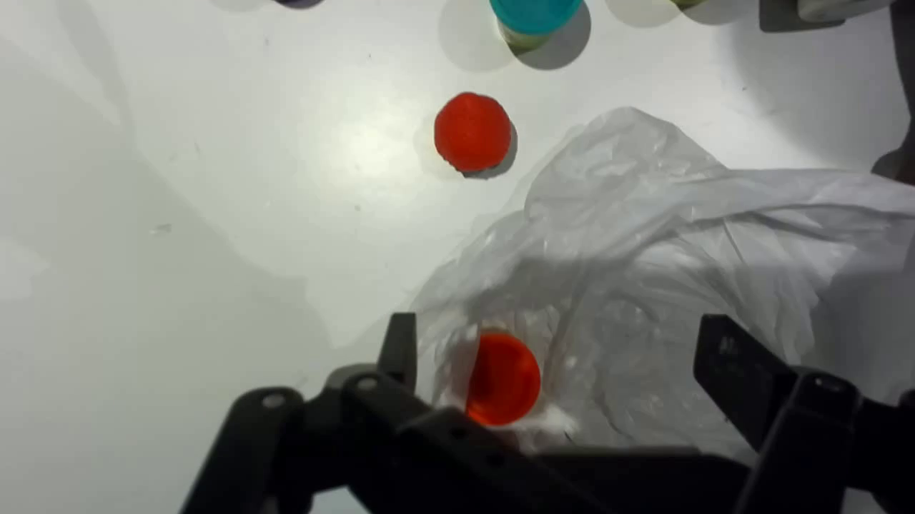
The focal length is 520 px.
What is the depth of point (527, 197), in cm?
32.4
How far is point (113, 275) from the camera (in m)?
0.351
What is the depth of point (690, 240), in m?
0.322
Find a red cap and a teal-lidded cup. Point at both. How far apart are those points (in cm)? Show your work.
Red cap: pixel (503, 391), depth ~ 29.0 cm
Teal-lidded cup: pixel (525, 22), depth ~ 27.2 cm
Offset in the image plane ~ 19.7 cm
Depth offset = 29.0 - 27.2 = 1.8 cm
Total distance = sqrt(offset in the image plane**2 + depth offset**2) = sqrt(19.7**2 + 1.8**2) = 19.8 cm
